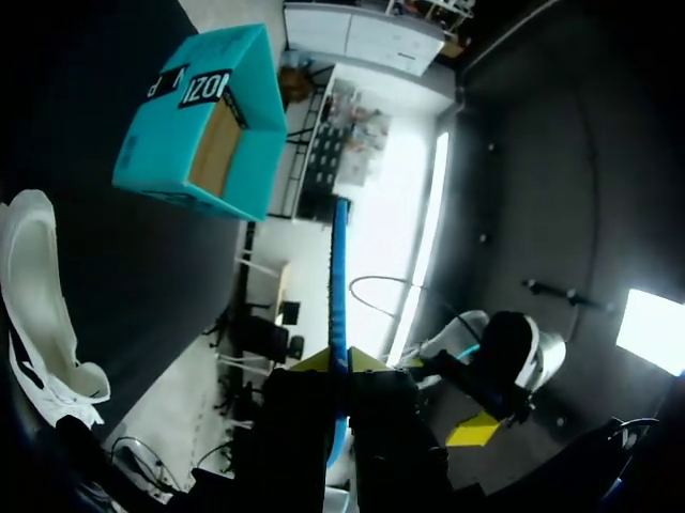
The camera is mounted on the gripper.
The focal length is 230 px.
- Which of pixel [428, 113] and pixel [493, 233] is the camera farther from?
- pixel [428, 113]
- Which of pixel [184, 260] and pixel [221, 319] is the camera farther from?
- pixel [221, 319]
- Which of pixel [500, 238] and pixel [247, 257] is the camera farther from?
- pixel [247, 257]
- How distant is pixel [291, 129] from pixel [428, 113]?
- 7.4 ft
